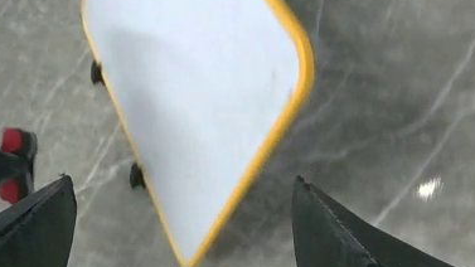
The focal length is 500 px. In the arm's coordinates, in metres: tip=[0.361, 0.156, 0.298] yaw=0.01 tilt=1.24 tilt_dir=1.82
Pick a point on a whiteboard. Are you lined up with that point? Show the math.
Whiteboard: pixel (189, 57)
Going straight down, the gripper lands at: (414, 242)
Offset right in the image ≈ -0.115 m
Offset up in the image ≈ 0.132 m
Image right, in the arm's axes = (cos(yaw), sin(yaw)) = (cos(0.01), sin(0.01)) = (1.000, 0.010)
Image up, in the arm's axes = (-sin(yaw), cos(yaw)) = (-0.010, 1.000)
Move = offset right × image right + offset up × image up = -0.115 × (1.000, 0.010) + 0.132 × (-0.010, 1.000) = (-0.116, 0.131) m
Goal = tip + move = (0.361, 0.156) + (-0.116, 0.131) = (0.245, 0.287) m
Distance to move = √((-0.116)² + 0.131²) = 0.175 m
Lined up (within 0.02 m)? 0.175 ≥ 0.02, so no
